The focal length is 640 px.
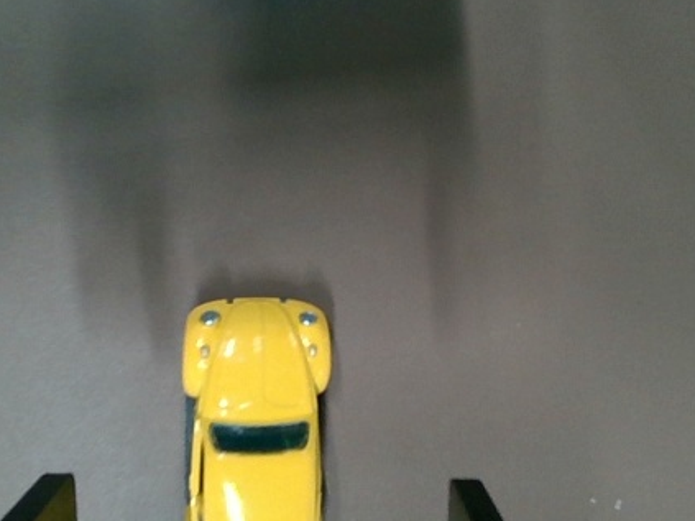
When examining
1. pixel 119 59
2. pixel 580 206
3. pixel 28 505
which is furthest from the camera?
pixel 580 206

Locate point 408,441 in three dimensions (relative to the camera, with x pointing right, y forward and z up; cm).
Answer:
(2.2, 23.6, -6.7)

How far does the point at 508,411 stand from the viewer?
0.795ft

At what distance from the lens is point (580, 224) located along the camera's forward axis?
238mm

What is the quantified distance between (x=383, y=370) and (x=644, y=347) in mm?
103

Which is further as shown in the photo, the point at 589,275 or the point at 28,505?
the point at 589,275

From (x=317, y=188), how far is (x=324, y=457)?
9.8 centimetres

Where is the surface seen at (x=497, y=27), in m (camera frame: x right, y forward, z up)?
(0.051, 0.223, 0.081)

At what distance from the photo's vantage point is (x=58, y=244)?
0.203 metres

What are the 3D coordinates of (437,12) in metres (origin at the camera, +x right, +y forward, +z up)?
(0.030, 0.218, 0.085)

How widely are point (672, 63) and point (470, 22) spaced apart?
0.079 m

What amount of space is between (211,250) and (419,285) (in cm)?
7.5

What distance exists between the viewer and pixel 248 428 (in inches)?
7.69

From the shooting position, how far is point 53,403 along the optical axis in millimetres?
210

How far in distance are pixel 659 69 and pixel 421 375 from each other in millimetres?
141

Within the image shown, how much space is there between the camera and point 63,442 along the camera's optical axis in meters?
0.212

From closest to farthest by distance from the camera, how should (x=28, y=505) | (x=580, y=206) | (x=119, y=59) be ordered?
(x=28, y=505)
(x=119, y=59)
(x=580, y=206)

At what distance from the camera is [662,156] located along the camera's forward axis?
0.241 m

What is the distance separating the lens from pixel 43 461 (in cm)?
21.1

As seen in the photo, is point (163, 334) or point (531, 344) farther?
point (531, 344)

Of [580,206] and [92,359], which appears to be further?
[580,206]

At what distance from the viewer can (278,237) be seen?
21.8cm

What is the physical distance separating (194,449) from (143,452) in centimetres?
3.2
